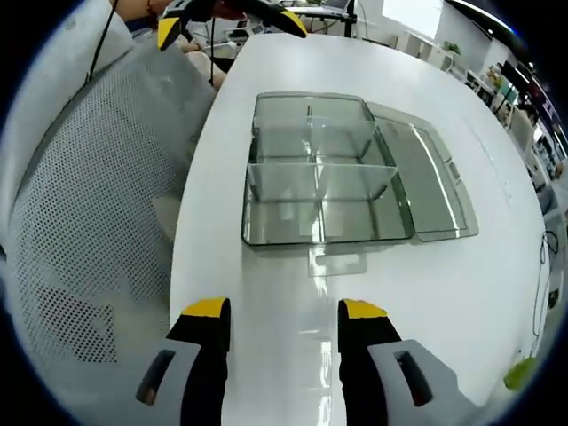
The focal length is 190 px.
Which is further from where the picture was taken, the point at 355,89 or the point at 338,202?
the point at 355,89

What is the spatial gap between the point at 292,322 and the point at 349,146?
6.83 inches

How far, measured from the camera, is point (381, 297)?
13.4cm

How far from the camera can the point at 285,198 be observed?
0.170 meters

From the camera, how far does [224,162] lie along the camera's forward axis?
19.1 cm

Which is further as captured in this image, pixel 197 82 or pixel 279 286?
pixel 197 82

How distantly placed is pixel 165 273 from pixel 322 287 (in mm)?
151

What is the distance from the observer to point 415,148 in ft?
0.550

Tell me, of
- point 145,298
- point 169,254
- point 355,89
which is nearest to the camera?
point 145,298

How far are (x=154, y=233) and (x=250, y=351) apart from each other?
0.472ft

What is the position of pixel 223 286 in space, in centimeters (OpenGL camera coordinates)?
(-5.1, -5.7, -14.2)

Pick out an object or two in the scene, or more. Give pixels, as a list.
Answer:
- clear plastic box (319, 169)

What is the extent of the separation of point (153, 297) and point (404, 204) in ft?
0.757

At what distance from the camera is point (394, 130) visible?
0.174 metres

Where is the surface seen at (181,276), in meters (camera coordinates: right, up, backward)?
(-0.092, -0.053, -0.144)

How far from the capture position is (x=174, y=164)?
0.653ft

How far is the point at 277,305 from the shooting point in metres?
0.136

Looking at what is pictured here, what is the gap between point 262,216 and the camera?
16.3cm
